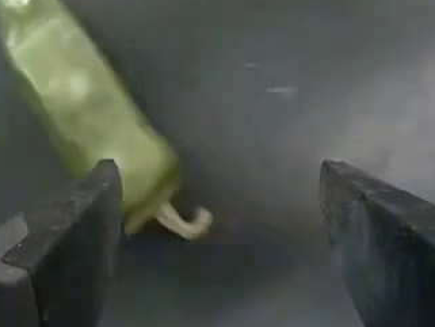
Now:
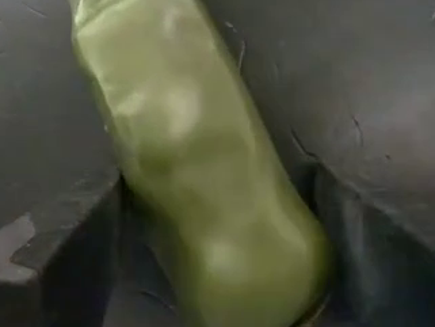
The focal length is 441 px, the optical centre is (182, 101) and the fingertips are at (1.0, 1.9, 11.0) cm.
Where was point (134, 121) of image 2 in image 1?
[54, 95]
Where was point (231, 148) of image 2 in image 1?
[108, 102]
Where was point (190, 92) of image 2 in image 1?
[83, 76]
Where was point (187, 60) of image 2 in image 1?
[79, 59]
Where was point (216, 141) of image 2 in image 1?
[100, 100]
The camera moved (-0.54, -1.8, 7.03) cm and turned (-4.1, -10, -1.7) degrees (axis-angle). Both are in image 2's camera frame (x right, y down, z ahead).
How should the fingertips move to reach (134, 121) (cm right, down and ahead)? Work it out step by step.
Same point in image 1: (54, 95)
Lens distortion: small
With the camera's turn undone = (54, 95) rotated by (4.1, 10, 1.7) degrees = (135, 61)
Disparity in y = 61 − 121 = -60 px
Pixels from centre = 61 − 101 = -40 px
Depth = (focal length × move down − pixels from centre × move ahead) ÷ disparity = (441 × (-1.8) − (-40) × 7.03) ÷ (-60) = (-793.8 − (-281.2)) ÷ (-60) = -512.6 ÷ (-60) = 8.5 cm
Right of the camera = (x − centre x) × depth ÷ focal length = (134 − 182) × 8.5 ÷ 441 = -0.9 cm
Down from the camera = (y − centre y) × depth ÷ focal length = (121 − 101) × 8.5 ÷ 441 = 0.4 cm
Offset = (right, down, depth) − fingertips = (-0.9, 0.4, 8.5) − (1.0, 1.9, 11.0) = (-1.9, -1.5, -2.5) cm
Would the fingertips close on that exact spot? no
